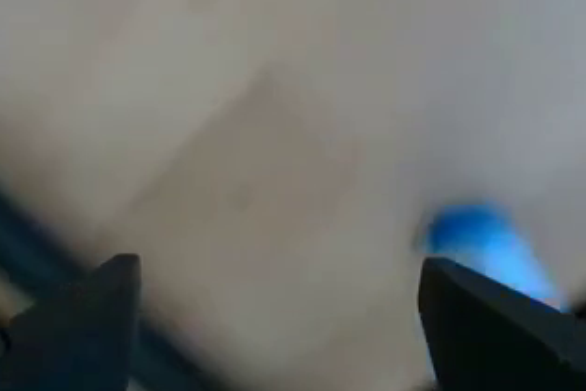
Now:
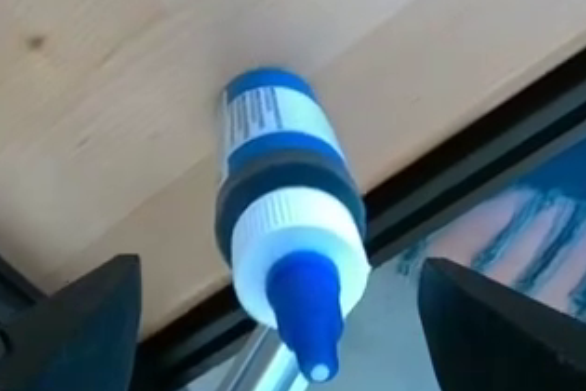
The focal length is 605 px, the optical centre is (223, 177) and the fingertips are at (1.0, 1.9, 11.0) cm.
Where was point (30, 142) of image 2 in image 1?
[243, 274]
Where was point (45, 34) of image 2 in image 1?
[254, 183]
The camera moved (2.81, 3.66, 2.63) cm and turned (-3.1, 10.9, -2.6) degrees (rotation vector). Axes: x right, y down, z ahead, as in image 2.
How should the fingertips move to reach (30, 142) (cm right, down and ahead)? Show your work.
Same point in image 1: (243, 274)
Lens distortion: small
Corrected for the turn = (243, 274) rotated by (3.1, -10.9, 2.6) degrees = (124, 240)
Shift in y = 240 − 142 = 98 px
Pixels from centre = 240 − 177 = 63 px
Depth = (focal length × move down − pixels from centre × move ahead) / shift = (605 × 3.66 − 63 × 2.63) / 98 = (2214.3 − 165.69) / 98 = 2048.61 / 98 = 20.9 cm
Right of the camera = (x − centre x) × depth / focal length = (30 − 223) × 20.9 / 605 = -6.7 cm
Down from the camera = (y − centre y) × depth / focal length = (142 − 177) × 20.9 / 605 = -1.2 cm
From the fingertips = (right, down, depth) − fingertips = (-6.7, -1.2, 20.9) − (1.0, 1.9, 11.0) = (-7.7, -3.1, 9.9) cm
If I closed now, would that point be between the fingertips? no
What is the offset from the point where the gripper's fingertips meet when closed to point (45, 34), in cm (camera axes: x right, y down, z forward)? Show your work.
Same point in image 1: (254, 183)
Lens distortion: small
Corrected for the turn = (254, 183) rotated by (3.1, -10.9, 2.6) degrees = (139, 149)
Shift in y = 149 − 34 = 115 px
Pixels from centre = 149 − 177 = -28 px
Depth = (focal length × move down − pixels from centre × move ahead) / shift = (605 × 3.66 − (-28) × 2.63) / 115 = (2214.3 − (-73.64)) / 115 = 2287.94 / 115 = 19.9 cm
Right of the camera = (x − centre x) × depth / focal length = (45 − 223) × 19.9 / 605 = -5.9 cm
Down from the camera = (y − centre y) × depth / focal length = (34 − 177) × 19.9 / 605 = -4.7 cm
From the fingertips = (right, down, depth) − fingertips = (-5.9, -4.7, 19.9) − (1.0, 1.9, 11.0) = (-6.9, -6.6, 8.9) cm
If I closed now, would that point be between the fingertips? no
